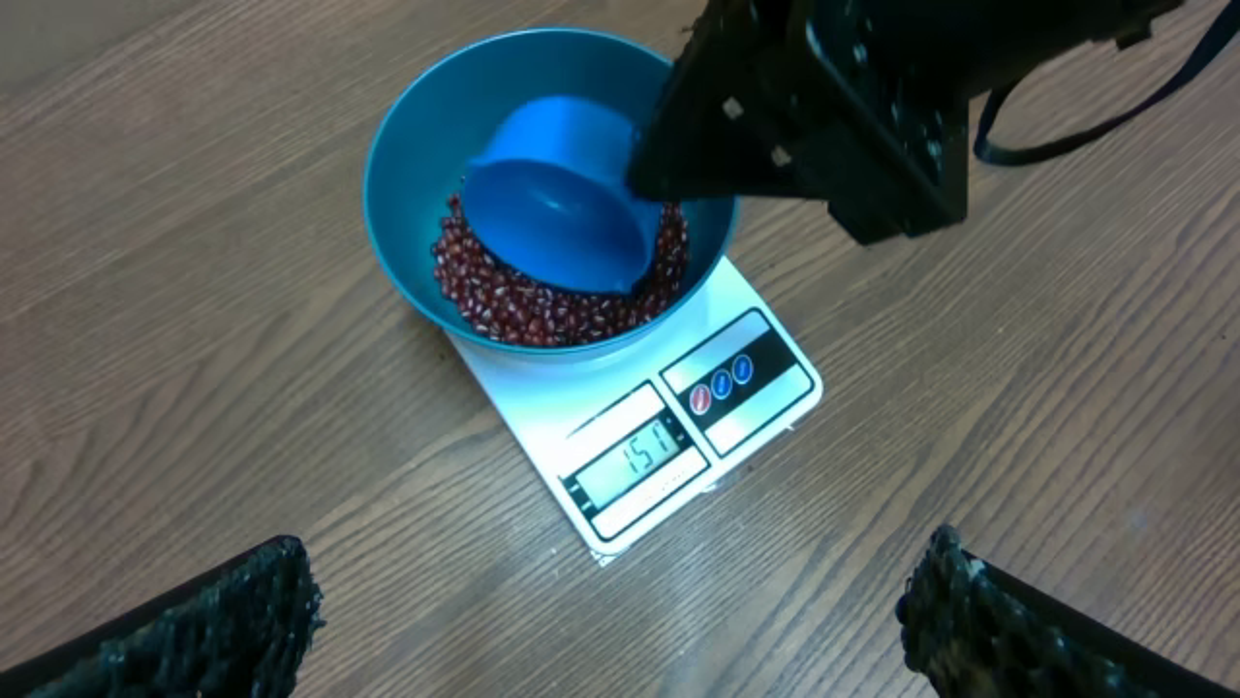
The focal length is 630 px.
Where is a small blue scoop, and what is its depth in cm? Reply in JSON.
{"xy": [562, 222], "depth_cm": 28.0}
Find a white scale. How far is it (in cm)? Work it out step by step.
Position in the image: (640, 419)
Edges: (527, 452), (759, 297)
Apparent size = √((759 - 527)² + (452 - 297)²) = 279 px
True size ≈ 15.1 cm
Distance from the camera = focal length · true size / apparent size = 630 · 15.1 / 279 = 34.1 cm
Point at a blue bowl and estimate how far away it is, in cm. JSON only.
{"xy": [524, 66], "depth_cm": 31.8}
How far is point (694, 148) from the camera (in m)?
0.208
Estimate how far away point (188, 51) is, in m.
0.427
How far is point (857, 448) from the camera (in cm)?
34.4
